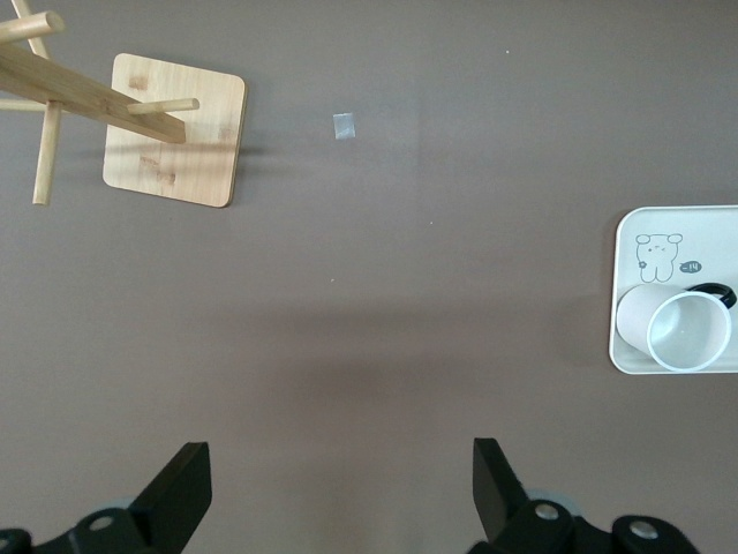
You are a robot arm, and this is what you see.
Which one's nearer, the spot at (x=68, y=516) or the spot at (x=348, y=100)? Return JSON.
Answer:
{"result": "spot at (x=348, y=100)"}
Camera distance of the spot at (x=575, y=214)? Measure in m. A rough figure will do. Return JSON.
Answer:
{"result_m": 0.57}
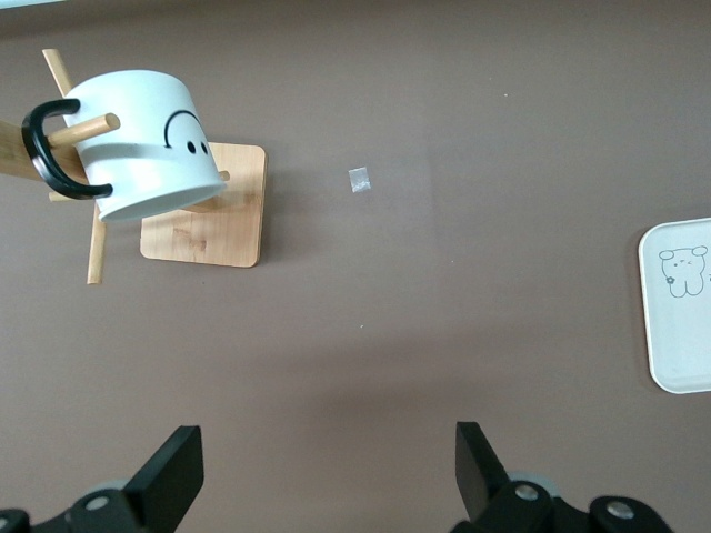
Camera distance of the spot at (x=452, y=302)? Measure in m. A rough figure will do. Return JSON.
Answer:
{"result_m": 0.56}
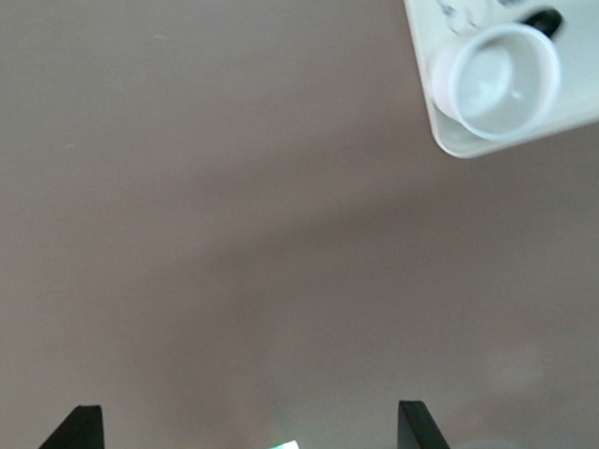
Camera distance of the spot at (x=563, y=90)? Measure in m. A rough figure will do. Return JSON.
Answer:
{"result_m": 0.52}
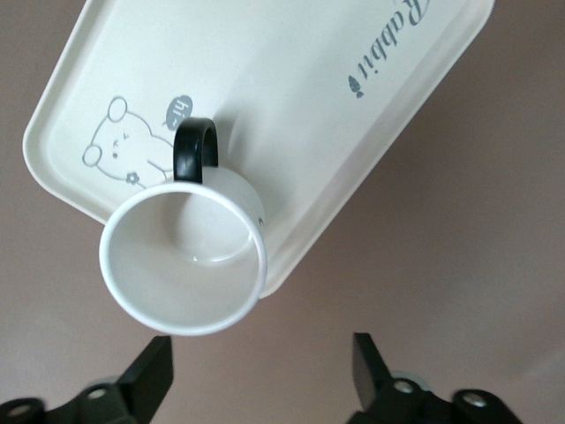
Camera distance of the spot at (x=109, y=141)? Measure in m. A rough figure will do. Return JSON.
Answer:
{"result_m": 0.26}
